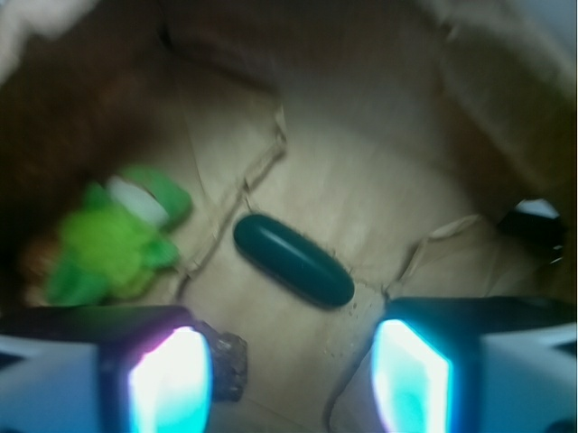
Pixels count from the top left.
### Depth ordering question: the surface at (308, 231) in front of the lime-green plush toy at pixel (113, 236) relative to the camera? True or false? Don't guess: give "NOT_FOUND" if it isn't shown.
false

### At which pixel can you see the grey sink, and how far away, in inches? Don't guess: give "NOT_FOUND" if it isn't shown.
NOT_FOUND

